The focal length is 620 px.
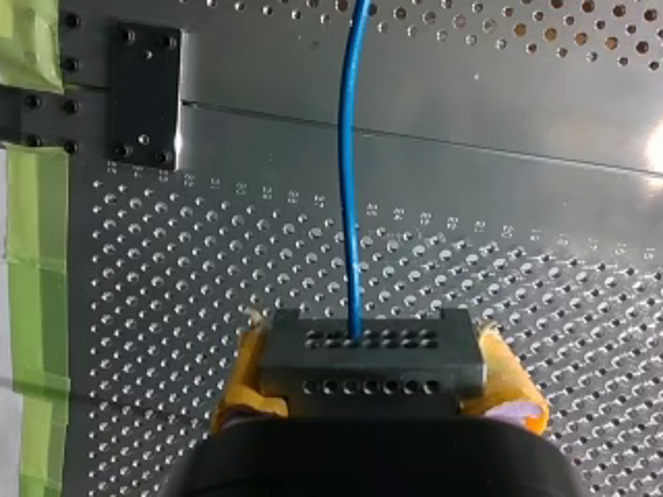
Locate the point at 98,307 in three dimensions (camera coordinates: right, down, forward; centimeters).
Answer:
(-18.9, 4.8, 51.6)

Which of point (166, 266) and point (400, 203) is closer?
point (400, 203)

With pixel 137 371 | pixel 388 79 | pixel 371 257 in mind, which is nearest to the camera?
pixel 388 79

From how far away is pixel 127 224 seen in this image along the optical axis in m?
0.493

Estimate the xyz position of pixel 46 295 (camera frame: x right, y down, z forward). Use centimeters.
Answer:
(-23.1, 3.8, 52.1)

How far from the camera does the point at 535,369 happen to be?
0.471 m

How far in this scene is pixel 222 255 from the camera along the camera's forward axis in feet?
1.604

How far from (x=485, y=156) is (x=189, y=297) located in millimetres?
252

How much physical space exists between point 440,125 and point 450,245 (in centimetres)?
8.7

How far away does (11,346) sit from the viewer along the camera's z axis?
53.9 centimetres

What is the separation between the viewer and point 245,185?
1.543 feet

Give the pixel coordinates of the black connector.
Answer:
(373, 351)

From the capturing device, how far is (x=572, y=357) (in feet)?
1.520

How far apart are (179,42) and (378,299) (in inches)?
9.18

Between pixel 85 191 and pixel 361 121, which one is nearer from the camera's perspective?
pixel 361 121

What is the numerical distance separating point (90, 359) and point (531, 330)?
35.9 cm

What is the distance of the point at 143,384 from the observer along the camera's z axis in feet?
1.732

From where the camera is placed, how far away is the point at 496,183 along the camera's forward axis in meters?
0.440
